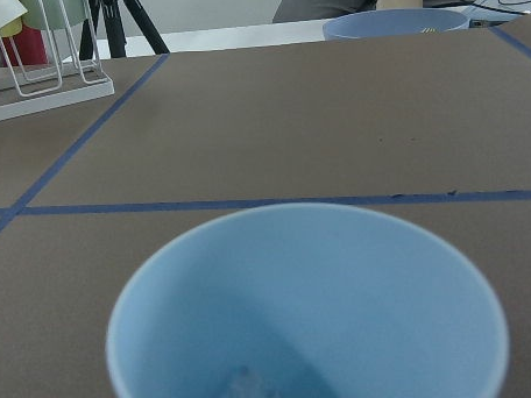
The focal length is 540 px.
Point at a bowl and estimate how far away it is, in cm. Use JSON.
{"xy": [298, 299], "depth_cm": 17.9}
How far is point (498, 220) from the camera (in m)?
0.273
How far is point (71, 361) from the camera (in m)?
0.218
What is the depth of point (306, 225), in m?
0.175
